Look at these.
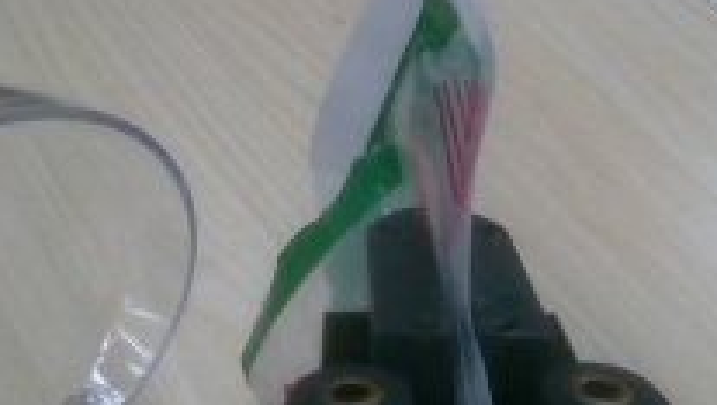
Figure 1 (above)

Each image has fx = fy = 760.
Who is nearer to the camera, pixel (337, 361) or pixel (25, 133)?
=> The nearer one is pixel (337, 361).
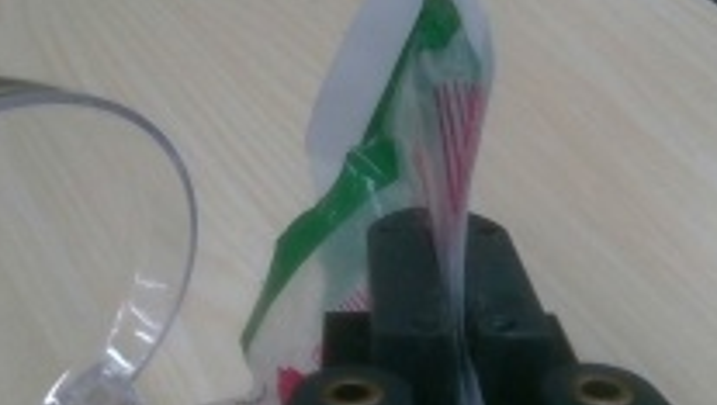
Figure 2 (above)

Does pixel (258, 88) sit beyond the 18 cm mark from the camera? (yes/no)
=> Yes.
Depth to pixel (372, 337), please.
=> Close to 8.0 cm.
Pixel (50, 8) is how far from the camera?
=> 40.4 cm.
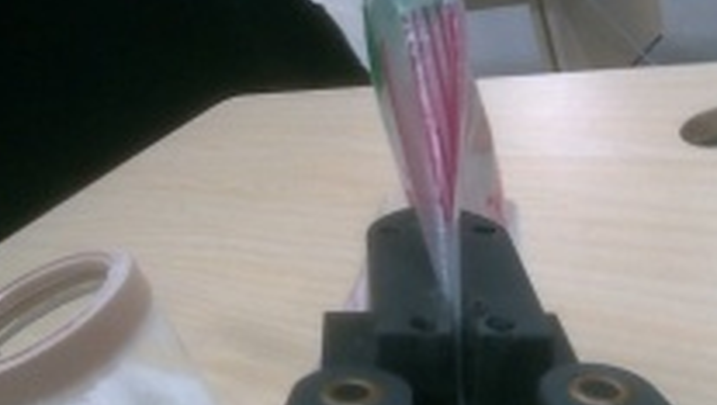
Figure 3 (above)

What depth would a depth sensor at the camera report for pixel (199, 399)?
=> Its depth is about 30.2 cm.
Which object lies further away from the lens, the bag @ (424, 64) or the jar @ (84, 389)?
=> I think the jar.
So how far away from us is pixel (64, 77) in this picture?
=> 126.9 cm, roughly.
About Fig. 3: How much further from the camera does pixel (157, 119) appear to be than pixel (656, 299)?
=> 105.9 cm, approximately.
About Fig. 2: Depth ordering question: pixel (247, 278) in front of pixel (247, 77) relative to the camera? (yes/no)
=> Yes.
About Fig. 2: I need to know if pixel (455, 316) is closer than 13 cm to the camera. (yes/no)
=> Yes.
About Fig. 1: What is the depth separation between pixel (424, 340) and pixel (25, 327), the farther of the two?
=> 19.6 cm, approximately.
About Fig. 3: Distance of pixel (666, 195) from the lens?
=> It's roughly 36.4 cm from the lens.
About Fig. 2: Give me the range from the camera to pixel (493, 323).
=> 8.1 cm.
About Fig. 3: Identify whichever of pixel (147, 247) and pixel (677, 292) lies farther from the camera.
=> Pixel (147, 247) lies farther out.
